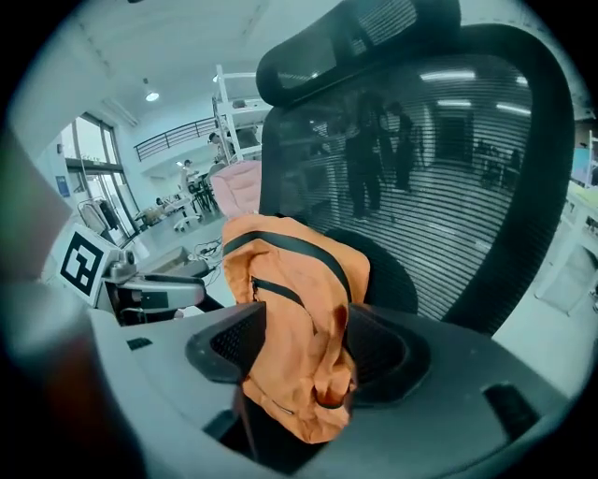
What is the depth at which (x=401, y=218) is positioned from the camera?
5.69 inches

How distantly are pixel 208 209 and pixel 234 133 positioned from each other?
6.326 feet

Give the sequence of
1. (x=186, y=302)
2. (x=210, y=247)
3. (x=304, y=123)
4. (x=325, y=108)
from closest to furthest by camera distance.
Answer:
(x=186, y=302), (x=325, y=108), (x=304, y=123), (x=210, y=247)

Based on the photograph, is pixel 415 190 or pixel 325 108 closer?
pixel 415 190

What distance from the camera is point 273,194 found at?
31.4 centimetres

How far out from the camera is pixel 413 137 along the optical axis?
11.4 cm

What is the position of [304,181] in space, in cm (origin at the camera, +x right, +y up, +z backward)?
(0.1, 9.8, -24.7)

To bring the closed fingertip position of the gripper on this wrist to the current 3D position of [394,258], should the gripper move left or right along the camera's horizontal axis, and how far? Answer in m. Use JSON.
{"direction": "right", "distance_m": 0.120}

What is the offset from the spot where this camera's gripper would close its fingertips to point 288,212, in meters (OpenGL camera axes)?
(-0.025, 0.098, -0.180)

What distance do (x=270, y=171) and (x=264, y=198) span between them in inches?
2.66

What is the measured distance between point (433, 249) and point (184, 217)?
283.8 cm

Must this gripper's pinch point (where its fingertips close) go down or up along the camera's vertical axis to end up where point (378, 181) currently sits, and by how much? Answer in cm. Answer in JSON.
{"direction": "up", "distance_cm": 11.8}

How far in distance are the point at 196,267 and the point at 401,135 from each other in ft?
1.660

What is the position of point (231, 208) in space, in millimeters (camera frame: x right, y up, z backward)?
(-612, 223, -1101)

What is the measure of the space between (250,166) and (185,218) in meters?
1.608

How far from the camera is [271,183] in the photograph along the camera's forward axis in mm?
314

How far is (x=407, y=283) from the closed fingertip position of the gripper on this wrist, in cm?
14.2

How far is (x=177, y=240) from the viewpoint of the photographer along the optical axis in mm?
1559

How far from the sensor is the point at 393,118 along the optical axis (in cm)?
12.3

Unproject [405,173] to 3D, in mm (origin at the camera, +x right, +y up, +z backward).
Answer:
(116, 70, -133)

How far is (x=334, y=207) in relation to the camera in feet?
0.683

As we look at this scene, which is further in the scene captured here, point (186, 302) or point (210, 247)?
point (210, 247)

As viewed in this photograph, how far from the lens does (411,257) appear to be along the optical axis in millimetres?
141

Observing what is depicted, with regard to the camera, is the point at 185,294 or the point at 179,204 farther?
the point at 179,204

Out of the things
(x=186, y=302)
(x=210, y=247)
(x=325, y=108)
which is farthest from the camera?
(x=210, y=247)

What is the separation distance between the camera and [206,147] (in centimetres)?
521.1

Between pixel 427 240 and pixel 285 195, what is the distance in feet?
0.830
